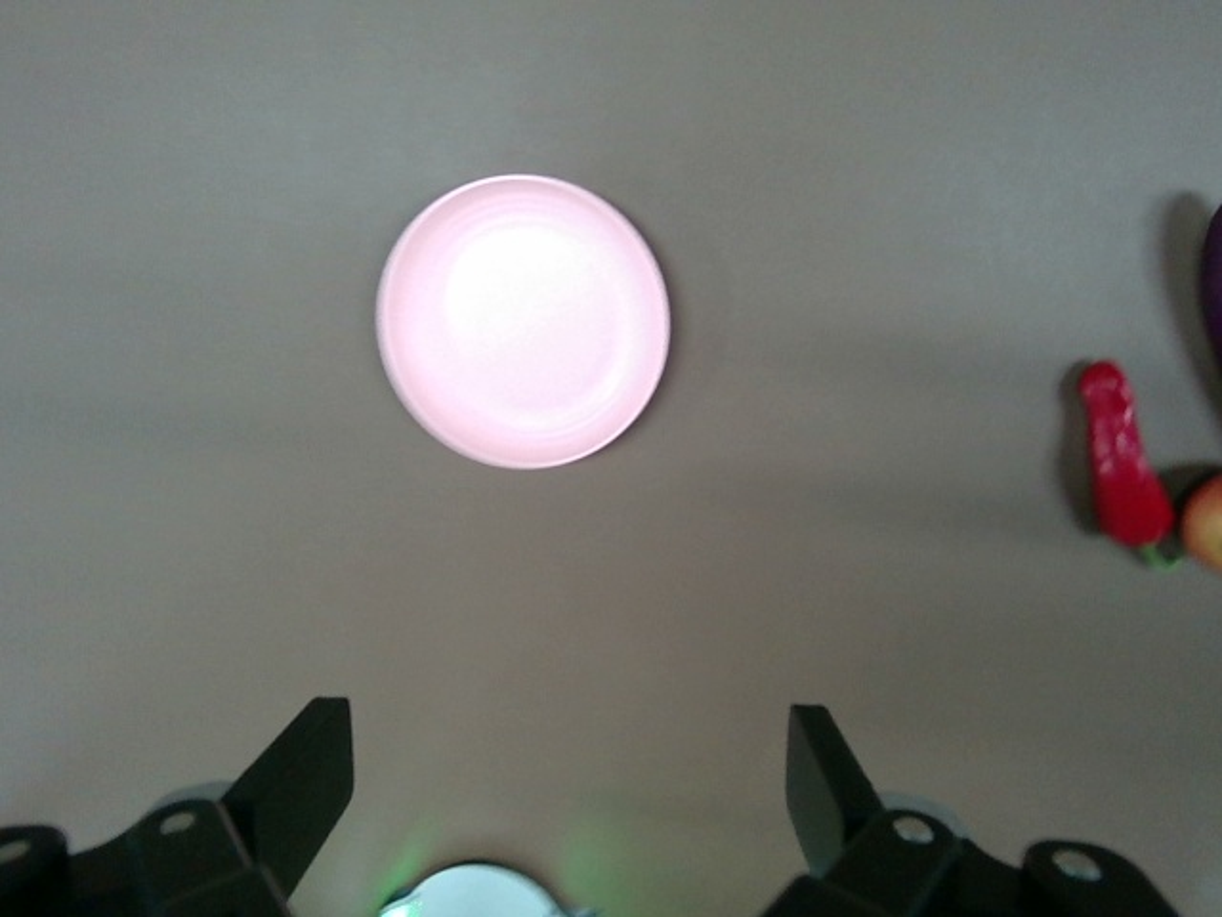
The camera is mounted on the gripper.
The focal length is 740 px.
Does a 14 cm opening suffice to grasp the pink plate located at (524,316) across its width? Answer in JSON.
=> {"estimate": false}
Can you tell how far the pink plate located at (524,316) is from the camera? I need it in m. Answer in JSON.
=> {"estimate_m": 0.516}
